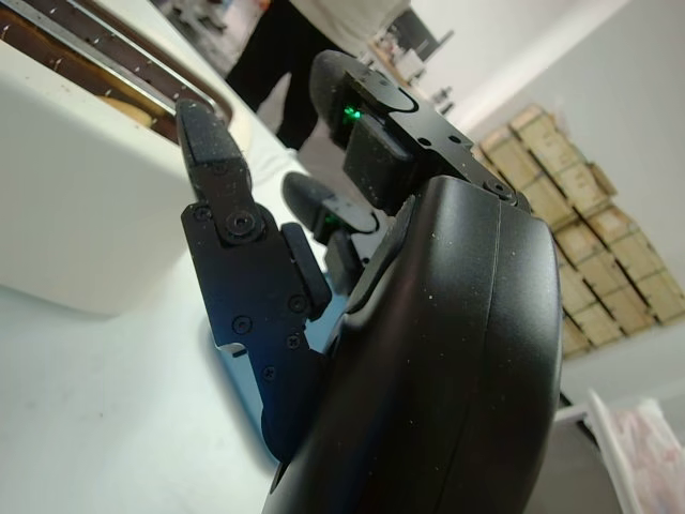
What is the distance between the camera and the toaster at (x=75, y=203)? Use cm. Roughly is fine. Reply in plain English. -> The toaster at (x=75, y=203) lies at roughly 16 centimeters from the camera.
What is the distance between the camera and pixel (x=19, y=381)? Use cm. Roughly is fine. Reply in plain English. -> Pixel (x=19, y=381) lies at roughly 19 centimeters from the camera.
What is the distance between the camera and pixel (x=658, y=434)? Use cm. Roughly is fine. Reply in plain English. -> Pixel (x=658, y=434) lies at roughly 107 centimeters from the camera.
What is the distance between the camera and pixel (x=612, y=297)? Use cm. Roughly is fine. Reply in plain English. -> Pixel (x=612, y=297) lies at roughly 241 centimeters from the camera.
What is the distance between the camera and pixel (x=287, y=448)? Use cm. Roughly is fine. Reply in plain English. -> Pixel (x=287, y=448) lies at roughly 6 centimeters from the camera.
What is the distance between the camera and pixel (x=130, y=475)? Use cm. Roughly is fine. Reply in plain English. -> Pixel (x=130, y=475) lies at roughly 20 centimeters from the camera.
